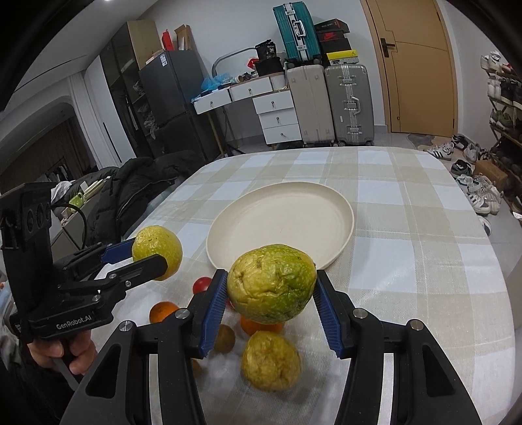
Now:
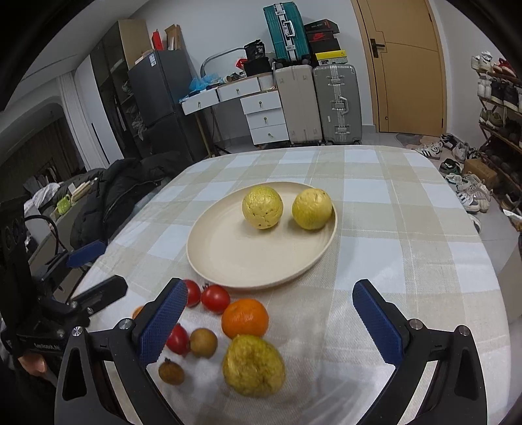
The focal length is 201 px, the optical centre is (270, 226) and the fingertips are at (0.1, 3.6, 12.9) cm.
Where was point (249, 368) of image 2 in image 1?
[268, 362]
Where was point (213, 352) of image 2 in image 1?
[231, 348]
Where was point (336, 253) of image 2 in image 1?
[350, 253]
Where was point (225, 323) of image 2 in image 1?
[244, 319]
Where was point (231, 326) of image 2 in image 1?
[249, 323]
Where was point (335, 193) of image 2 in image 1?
[349, 194]
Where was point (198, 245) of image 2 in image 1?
[217, 243]
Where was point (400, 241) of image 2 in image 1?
[412, 242]
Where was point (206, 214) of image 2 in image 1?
[224, 213]
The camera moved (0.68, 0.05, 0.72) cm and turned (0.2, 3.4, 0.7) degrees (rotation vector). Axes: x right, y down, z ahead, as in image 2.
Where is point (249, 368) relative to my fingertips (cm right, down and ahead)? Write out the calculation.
Same point in image 1: (268, 362)
Lens distortion: too large to triangulate
Estimated depth ≈ 10.6 cm
Right of the camera ≈ -1.4 cm
Down from the camera ≈ 9.2 cm
From the fingertips = (right, down, depth) − fingertips = (-1.4, 9.2, 10.6) − (0.1, 3.6, 12.9) = (-1.5, 5.6, -2.3) cm
Between the fingers? no
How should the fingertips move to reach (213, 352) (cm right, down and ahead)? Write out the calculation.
Same point in image 1: (231, 348)
Lens distortion: too large to triangulate
Estimated depth ≈ 15.2 cm
Right of the camera ≈ -5.2 cm
Down from the camera ≈ 11.5 cm
From the fingertips = (right, down, depth) − fingertips = (-5.2, 11.5, 15.2) − (0.1, 3.6, 12.9) = (-5.3, 7.9, 2.3) cm
Between the fingers? no
